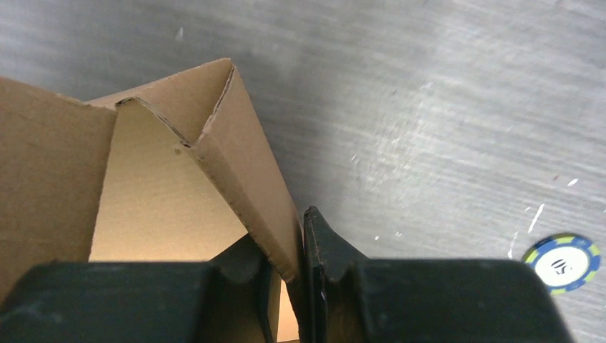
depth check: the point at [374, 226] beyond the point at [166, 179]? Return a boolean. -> true
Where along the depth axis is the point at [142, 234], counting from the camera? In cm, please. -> It's about 16.3 cm away.
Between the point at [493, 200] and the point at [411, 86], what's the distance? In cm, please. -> It's about 7.7 cm.
